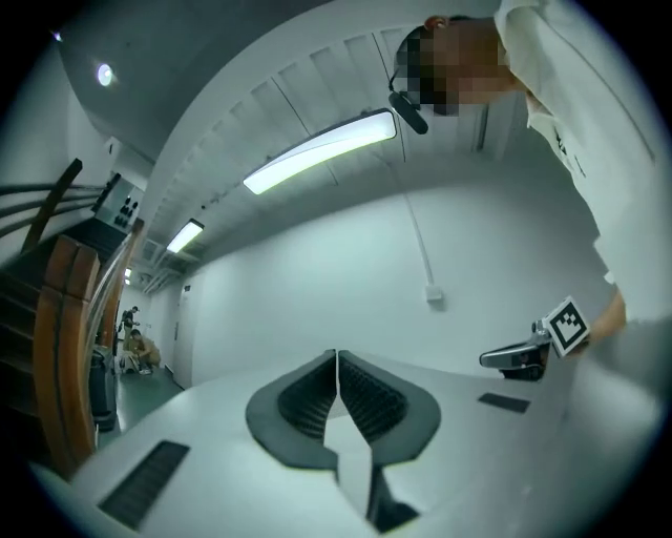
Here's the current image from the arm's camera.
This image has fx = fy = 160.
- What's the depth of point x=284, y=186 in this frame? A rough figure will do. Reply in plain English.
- The depth of point x=284, y=186 is 159 cm.
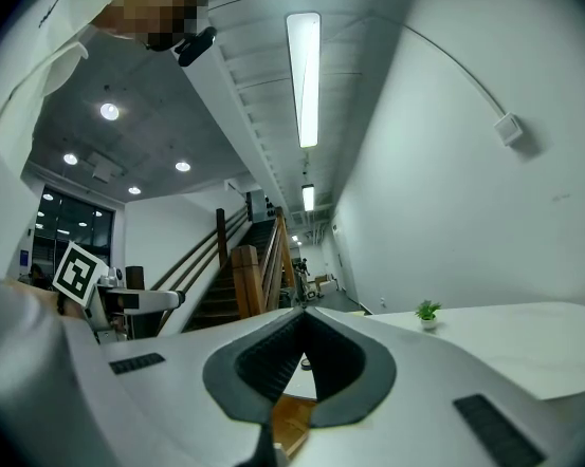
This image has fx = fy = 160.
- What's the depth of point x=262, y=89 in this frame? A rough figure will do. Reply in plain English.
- The depth of point x=262, y=89 is 113 cm.
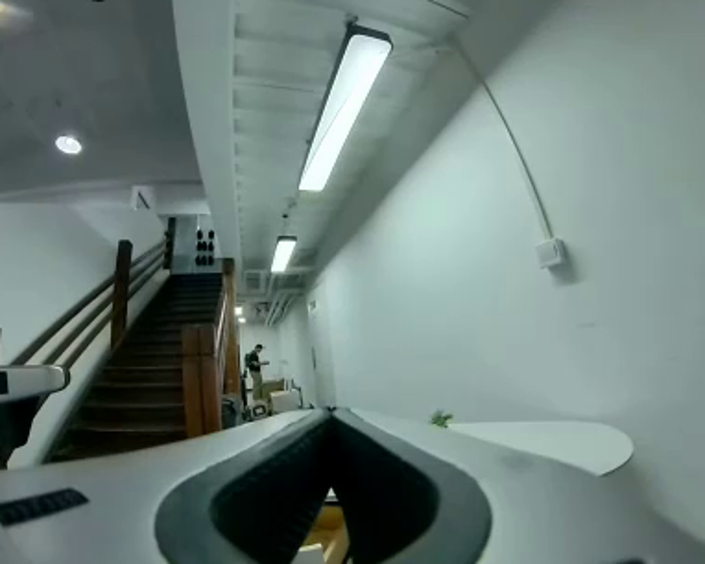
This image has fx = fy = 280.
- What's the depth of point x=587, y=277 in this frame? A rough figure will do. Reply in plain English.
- The depth of point x=587, y=277 is 77 cm.
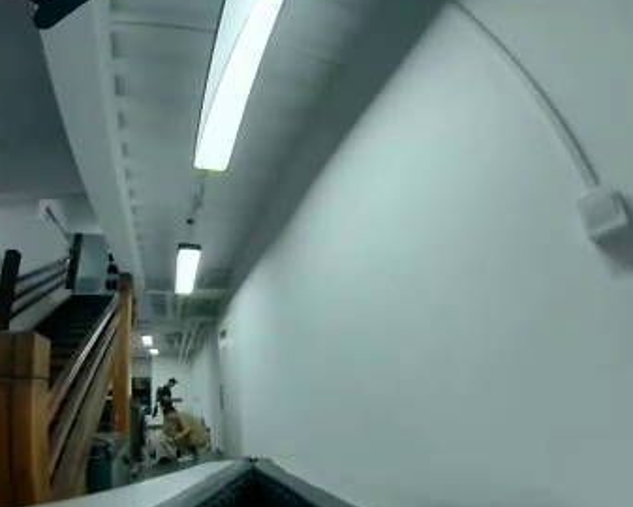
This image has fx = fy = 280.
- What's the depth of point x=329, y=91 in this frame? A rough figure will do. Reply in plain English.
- The depth of point x=329, y=91 is 158 cm.
